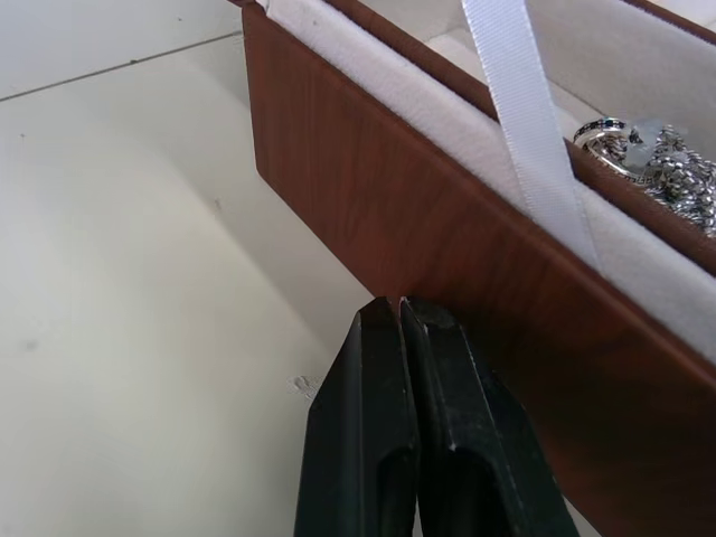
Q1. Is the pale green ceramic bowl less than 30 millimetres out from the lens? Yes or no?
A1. No pale green ceramic bowl visible

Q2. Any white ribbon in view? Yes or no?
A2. Yes

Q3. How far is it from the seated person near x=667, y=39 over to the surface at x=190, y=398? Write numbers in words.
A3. Not in view

